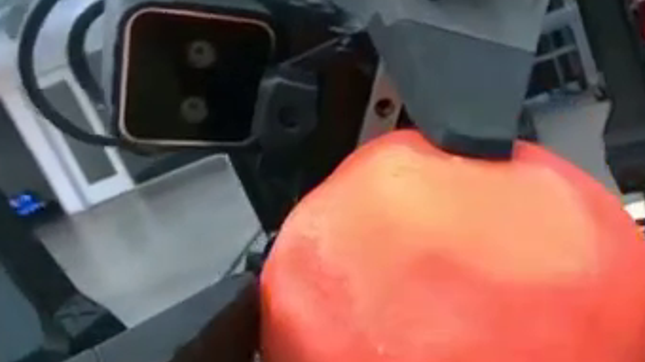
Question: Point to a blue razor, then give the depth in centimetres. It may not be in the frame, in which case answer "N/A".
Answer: N/A

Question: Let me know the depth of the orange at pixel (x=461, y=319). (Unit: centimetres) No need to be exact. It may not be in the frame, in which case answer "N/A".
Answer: 8

